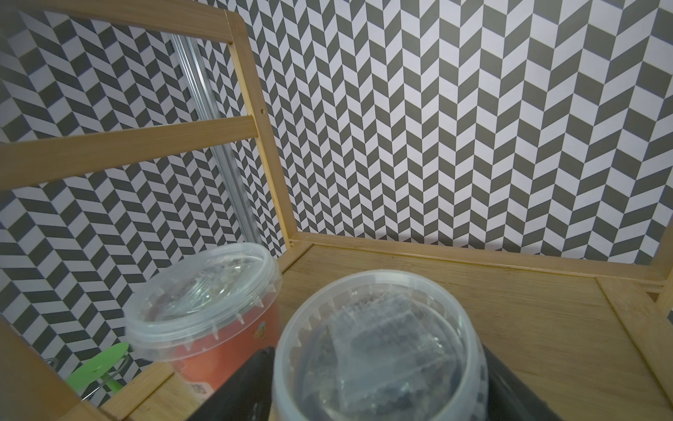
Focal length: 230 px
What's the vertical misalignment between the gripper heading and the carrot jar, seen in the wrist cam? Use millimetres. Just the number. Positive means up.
8
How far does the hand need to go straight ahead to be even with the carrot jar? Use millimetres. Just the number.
11
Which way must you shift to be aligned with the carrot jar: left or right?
left
